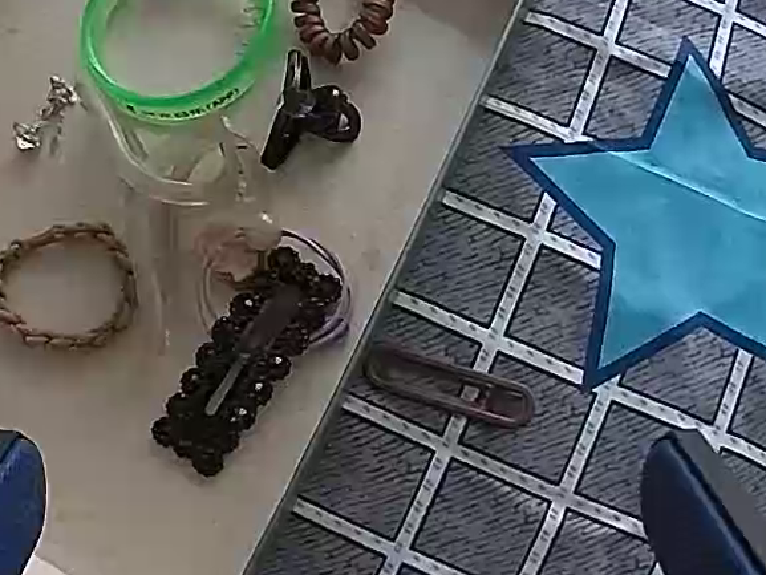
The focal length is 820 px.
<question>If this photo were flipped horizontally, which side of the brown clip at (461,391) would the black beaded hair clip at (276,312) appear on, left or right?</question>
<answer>right</answer>
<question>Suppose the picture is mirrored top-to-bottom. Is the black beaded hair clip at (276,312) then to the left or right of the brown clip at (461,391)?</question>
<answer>left</answer>
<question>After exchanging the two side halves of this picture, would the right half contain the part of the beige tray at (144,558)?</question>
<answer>yes</answer>
